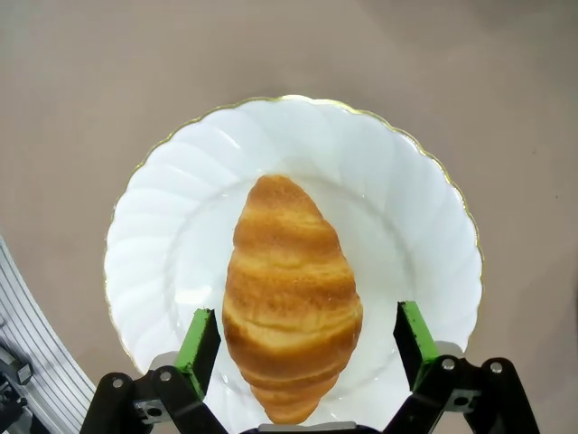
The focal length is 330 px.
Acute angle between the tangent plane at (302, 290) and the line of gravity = 65 degrees
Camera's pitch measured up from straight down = 12 degrees
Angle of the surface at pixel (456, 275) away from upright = 78 degrees
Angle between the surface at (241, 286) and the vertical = 51 degrees
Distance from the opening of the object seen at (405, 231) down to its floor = 11 millimeters
